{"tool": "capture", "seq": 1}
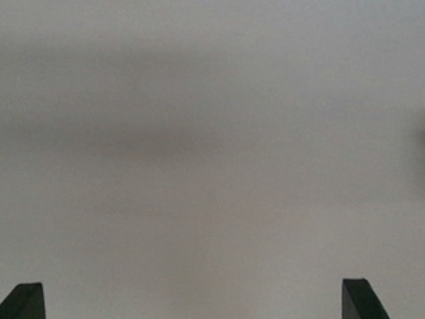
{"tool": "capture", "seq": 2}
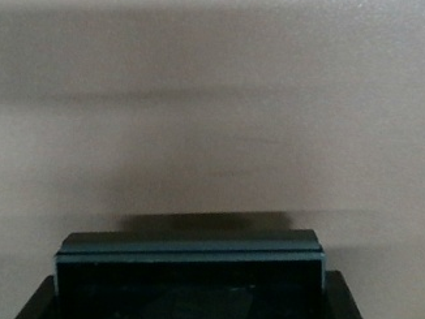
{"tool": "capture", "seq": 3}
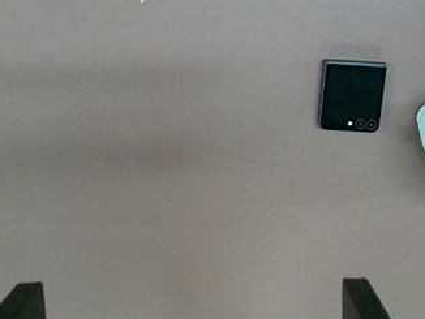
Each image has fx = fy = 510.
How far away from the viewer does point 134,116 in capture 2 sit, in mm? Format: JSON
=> {"result_mm": 151}
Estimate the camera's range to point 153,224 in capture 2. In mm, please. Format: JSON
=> {"result_mm": 162}
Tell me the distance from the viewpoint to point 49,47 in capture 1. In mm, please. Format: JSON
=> {"result_mm": 579}
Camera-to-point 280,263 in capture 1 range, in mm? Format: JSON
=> {"result_mm": 652}
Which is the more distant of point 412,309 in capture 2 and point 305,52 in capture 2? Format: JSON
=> {"result": "point 412,309 in capture 2"}
